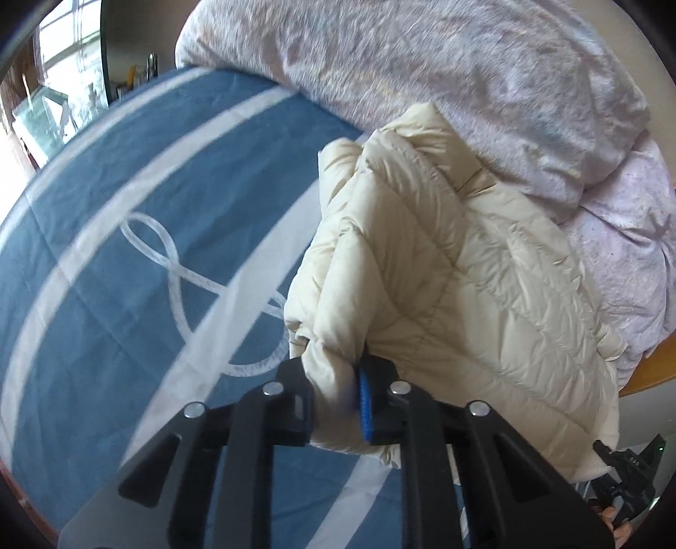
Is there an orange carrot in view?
no

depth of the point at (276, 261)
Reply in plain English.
Roughly 6.8 inches from the viewpoint.

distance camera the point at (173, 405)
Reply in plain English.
The point at (173, 405) sits about 4.5 inches away.

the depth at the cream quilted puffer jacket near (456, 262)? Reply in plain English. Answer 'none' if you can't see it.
It's 7.3 inches away.

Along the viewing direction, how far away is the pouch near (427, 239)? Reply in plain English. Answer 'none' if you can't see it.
none

